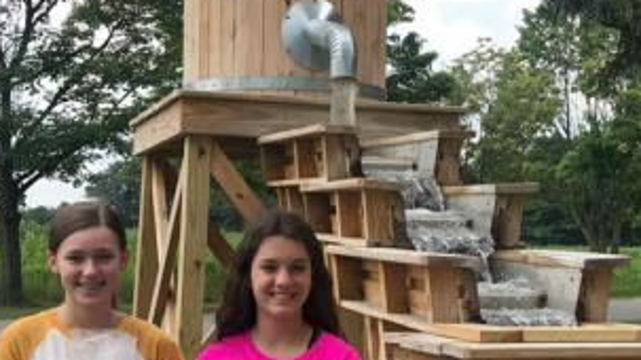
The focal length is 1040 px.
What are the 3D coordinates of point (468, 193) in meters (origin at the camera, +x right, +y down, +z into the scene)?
(0.64, 0.06, 4.47)

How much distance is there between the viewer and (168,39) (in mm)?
23994

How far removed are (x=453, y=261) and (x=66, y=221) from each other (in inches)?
54.1

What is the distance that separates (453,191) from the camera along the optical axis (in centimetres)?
457

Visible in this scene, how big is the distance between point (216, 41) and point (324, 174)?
141 centimetres

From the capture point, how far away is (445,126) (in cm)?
577

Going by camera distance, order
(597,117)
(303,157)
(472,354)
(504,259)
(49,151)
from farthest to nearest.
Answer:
(597,117)
(49,151)
(303,157)
(504,259)
(472,354)

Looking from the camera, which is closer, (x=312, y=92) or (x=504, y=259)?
(x=504, y=259)

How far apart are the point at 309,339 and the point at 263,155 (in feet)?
9.22

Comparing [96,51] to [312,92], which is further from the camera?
[96,51]

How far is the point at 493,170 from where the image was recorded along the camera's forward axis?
39.1 meters

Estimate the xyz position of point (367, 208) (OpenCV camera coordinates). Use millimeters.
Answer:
(186, 115, 4131)

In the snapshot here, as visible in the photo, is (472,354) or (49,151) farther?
(49,151)

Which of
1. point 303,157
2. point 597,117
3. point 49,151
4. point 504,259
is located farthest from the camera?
point 597,117

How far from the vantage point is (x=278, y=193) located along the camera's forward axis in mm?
5395

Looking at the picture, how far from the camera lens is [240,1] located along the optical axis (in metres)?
5.67

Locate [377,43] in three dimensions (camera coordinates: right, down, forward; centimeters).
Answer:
(33, -77, 597)

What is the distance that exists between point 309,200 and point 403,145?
20.1 inches

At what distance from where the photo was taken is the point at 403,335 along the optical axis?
3420mm

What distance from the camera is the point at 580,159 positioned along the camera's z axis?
32.1 m

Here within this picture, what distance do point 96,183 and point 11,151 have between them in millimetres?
2981

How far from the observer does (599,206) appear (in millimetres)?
37765

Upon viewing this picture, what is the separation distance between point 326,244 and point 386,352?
0.65 metres
